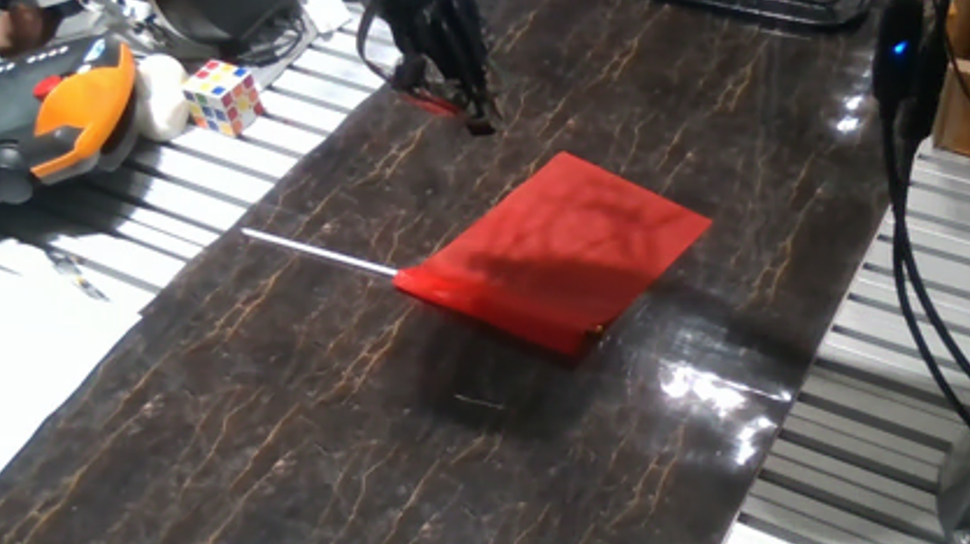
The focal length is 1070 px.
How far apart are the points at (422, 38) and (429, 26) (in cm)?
1.3
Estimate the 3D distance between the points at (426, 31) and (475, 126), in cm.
9.1
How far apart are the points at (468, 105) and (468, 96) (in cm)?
1.1
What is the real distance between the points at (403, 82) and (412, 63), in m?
0.015
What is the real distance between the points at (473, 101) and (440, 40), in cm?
6.1
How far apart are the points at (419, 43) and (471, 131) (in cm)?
9.7
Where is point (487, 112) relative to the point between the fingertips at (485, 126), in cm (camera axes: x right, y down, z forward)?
0.2, -1.0, -0.4
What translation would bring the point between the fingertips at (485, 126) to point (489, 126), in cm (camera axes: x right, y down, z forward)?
0.6, 0.3, -1.6
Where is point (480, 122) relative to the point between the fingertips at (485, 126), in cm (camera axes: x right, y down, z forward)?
-0.1, 0.0, -2.0
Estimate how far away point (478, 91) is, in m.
0.814
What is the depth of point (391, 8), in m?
0.715
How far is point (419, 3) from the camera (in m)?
0.715
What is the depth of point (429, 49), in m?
0.744
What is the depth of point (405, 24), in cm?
72.4
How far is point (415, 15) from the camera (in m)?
0.728
